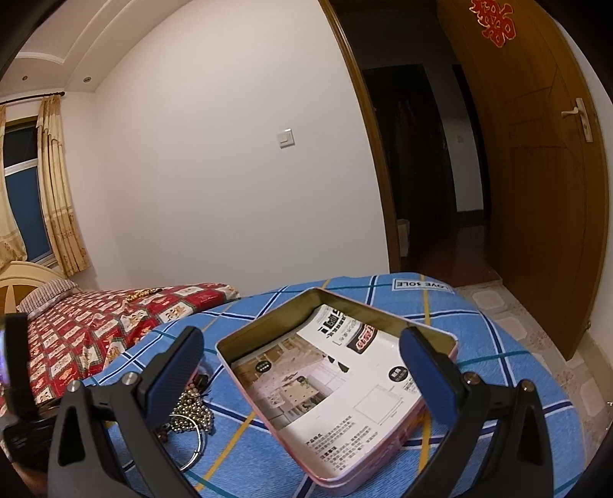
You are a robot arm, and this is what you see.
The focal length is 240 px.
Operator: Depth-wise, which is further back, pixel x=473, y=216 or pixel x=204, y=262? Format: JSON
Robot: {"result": "pixel x=473, y=216"}
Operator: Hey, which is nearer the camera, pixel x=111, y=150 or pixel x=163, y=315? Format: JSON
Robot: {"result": "pixel x=163, y=315"}
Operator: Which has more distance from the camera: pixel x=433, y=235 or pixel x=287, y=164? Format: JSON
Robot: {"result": "pixel x=433, y=235"}
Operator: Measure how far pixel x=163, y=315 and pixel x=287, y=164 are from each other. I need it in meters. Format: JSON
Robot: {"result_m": 1.03}
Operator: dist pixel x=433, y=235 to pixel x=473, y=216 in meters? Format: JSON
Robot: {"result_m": 0.76}
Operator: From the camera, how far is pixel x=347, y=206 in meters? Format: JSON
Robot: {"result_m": 1.23}
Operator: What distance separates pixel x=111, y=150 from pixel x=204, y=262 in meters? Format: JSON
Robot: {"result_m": 1.46}
